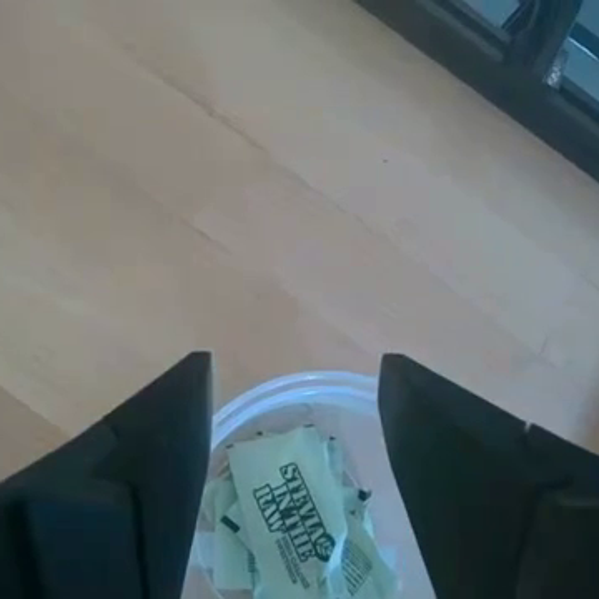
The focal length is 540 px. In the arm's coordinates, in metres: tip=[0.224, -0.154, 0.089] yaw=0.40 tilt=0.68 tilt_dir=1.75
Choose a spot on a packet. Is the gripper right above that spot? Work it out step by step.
Packet: at (288, 490)
Spot straight below the gripper: (244, 416)
Gap right in the picture ≈ 0.020 m
Gap up in the picture ≈ -0.022 m
Picture right, in the arm's axes = (cos(yaw), sin(yaw)) = (cos(0.40), sin(0.40)) = (0.921, 0.389)
Picture up, in the arm's axes = (-sin(yaw), cos(yaw)) = (-0.389, 0.921)
Move = gap right × picture right + gap up × picture up = 0.020 × (0.921, 0.389) + (-0.022) × (-0.389, 0.921) = (0.027, -0.012) m
New position = tip + move = (0.224, -0.154) + (0.027, -0.012) = (0.251, -0.166) m
Distance to move = √(0.027² + (-0.012)²) = 0.030 m
Lined up (within 0.02 m)? 0.030 ≥ 0.02, so no
